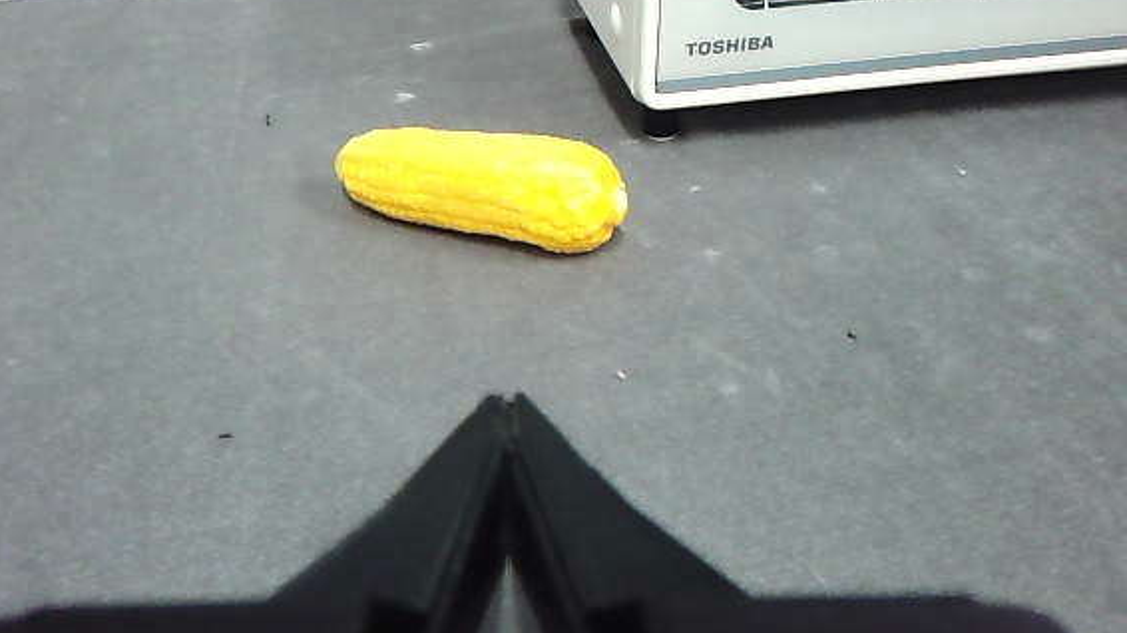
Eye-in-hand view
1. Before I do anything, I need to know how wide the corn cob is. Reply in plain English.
Looks like 0.041 m.
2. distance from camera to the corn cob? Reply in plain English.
The camera is 0.363 m from the corn cob.
